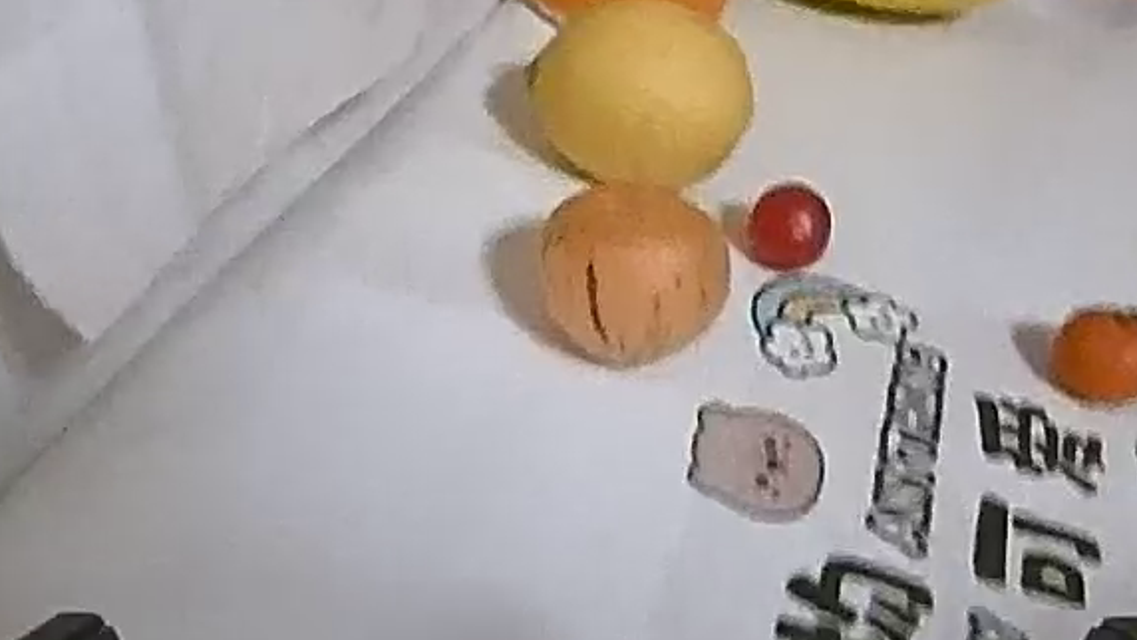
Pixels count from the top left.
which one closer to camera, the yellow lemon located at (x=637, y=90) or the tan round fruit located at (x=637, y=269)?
That's the tan round fruit.
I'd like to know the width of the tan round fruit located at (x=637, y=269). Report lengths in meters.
That'd be about 0.044 m.
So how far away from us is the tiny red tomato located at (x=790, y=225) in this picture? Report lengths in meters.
0.413 m, roughly.
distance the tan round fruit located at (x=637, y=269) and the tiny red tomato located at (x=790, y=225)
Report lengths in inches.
About 3.4 in apart.
